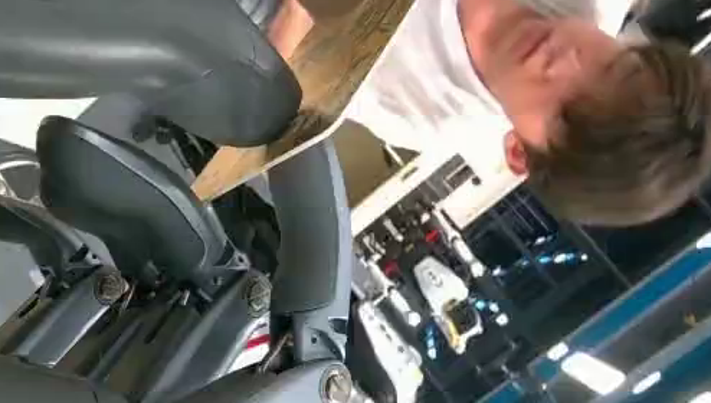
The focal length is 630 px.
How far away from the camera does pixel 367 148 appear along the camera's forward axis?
2.738m

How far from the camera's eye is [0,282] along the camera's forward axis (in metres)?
1.329

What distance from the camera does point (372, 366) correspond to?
6.471 ft

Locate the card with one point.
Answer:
[337, 52]

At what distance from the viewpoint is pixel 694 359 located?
351.6cm

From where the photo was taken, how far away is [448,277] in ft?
12.876

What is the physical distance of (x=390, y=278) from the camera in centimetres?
423.1

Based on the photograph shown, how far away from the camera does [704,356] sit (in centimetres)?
351.4
